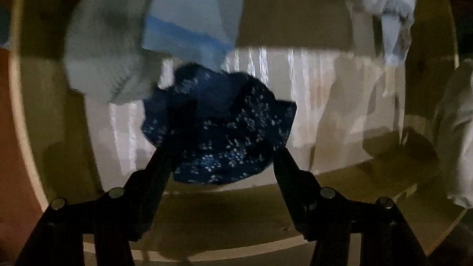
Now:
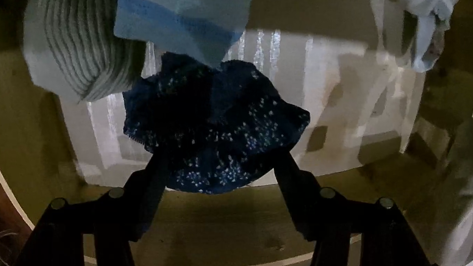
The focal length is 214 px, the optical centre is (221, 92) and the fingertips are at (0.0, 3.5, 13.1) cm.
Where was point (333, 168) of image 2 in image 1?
[332, 166]
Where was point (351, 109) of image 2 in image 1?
[338, 109]
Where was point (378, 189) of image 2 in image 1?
[380, 180]
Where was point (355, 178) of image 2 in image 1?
[355, 174]
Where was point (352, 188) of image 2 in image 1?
[352, 185]
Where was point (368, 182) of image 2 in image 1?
[368, 177]
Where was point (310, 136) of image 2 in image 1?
[306, 136]
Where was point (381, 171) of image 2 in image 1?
[380, 165]
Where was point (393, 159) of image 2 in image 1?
[392, 152]
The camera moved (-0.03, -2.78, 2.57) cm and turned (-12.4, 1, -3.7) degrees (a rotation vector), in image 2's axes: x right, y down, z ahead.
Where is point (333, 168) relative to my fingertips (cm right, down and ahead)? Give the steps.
In image 1: (332, 166)
Lens distortion: significant, but it mostly cancels in the depth
Without the rotation = (332, 166) rotated by (12.4, -1, 3.7) degrees = (319, 123)
Shift in y = 123 - 168 = -45 px
Pixels from centre = 123 - 92 = 31 px
Depth = (focal length · move down - pixels from centre · move ahead) / shift = (214 · (-2.78) - 31 · 2.57) / (-45) = (-594.92 - 79.67) / (-45) = -674.59 / (-45) = 15.0 cm
Right of the camera ≈ 9.1 cm
Down from the camera ≈ 6.3 cm
From the fingertips = (right, down, depth) - fingertips = (9.1, 6.3, 15.0) - (0.0, 3.5, 13.1) = (9.1, 2.8, 1.9) cm
Would the fingertips close on that exact spot? no
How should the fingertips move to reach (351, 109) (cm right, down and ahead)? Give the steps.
In image 1: (338, 109)
Lens distortion: significant, but it mostly cancels in the depth
Without the rotation = (338, 109) rotated by (12.4, -1, 3.7) degrees = (334, 70)
Shift in y = 70 - 109 = -39 px
Pixels from centre = 70 - 92 = -22 px
Depth = (focal length · move down - pixels from centre · move ahead) / shift = (214 · (-2.78) - (-22) · 2.57) / (-39) = (-594.92 - (-56.54)) / (-39) = -538.38 / (-39) = 13.8 cm
Right of the camera ≈ 9.7 cm
Down from the camera ≈ 1.3 cm
From the fingertips = (right, down, depth) - fingertips = (9.7, 1.3, 13.8) - (0.0, 3.5, 13.1) = (9.7, -2.2, 0.7) cm
Would the fingertips close on that exact spot? no
